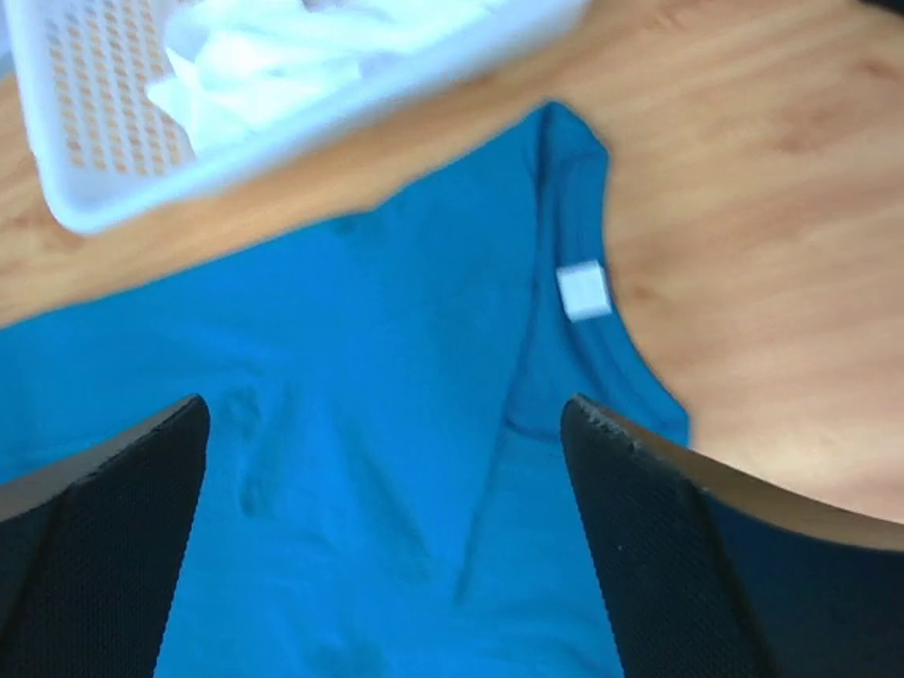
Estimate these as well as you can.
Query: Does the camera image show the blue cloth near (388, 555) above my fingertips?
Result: No.
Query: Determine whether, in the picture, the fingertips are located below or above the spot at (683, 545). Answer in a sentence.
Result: In the picture, the fingertips are above the spot at (683, 545).
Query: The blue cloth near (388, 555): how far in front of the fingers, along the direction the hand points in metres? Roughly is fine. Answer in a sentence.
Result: Along the gripper's pointing direction, the blue cloth lies ahead of the fingertips by 0.05 meters.
